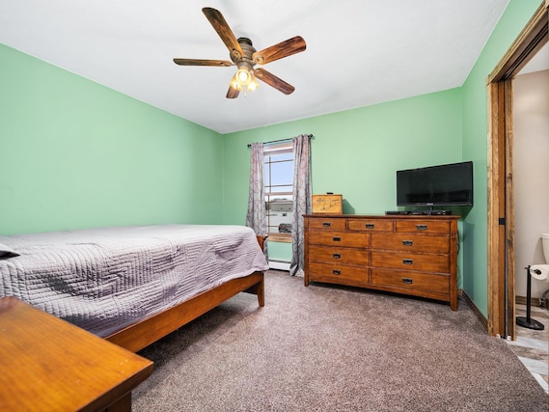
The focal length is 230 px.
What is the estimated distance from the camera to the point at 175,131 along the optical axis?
12.0ft

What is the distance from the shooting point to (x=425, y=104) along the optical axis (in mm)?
2895

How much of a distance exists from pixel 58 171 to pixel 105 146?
1.78 ft

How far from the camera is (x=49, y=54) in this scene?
230cm

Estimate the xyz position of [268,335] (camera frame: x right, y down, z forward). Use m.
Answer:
(-0.04, 1.05, 1.90)

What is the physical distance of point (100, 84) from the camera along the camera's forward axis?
2.79 metres

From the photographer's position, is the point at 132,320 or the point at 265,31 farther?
the point at 265,31

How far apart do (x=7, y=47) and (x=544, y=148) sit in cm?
513

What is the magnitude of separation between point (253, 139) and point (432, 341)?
12.2 feet

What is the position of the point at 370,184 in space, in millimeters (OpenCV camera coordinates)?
(1382, -303, 3266)

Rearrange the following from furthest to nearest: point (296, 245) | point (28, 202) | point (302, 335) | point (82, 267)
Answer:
1. point (296, 245)
2. point (28, 202)
3. point (302, 335)
4. point (82, 267)

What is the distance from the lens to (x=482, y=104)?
202cm

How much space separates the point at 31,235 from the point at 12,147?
0.85m

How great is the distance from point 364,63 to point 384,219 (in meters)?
1.65

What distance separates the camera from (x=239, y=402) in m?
1.26

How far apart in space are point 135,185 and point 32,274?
231 cm

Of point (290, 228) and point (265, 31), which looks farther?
point (290, 228)

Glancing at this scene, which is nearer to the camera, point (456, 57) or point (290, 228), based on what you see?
point (456, 57)

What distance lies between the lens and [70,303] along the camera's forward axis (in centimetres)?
110

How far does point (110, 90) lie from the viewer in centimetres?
289

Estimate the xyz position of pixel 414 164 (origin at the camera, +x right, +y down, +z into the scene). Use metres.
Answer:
(1.87, -0.55, 2.99)

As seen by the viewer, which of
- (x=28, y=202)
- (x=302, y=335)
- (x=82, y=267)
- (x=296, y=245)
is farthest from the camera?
(x=296, y=245)

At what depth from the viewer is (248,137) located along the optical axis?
4.29m
